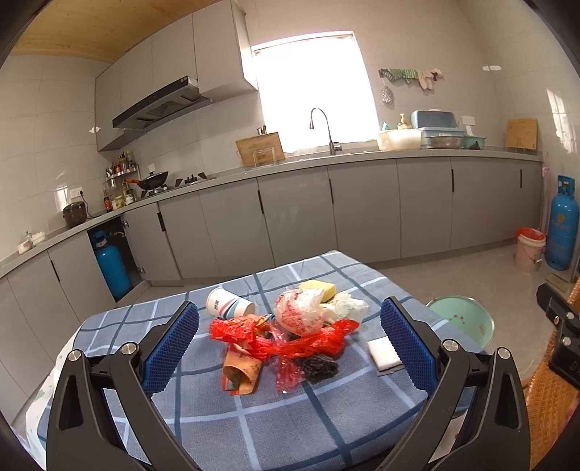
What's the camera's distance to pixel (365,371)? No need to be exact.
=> 1 foot.
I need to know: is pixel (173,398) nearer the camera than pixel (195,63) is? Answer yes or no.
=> Yes.
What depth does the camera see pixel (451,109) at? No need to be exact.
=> 5 feet.
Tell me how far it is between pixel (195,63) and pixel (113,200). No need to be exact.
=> 5 feet.
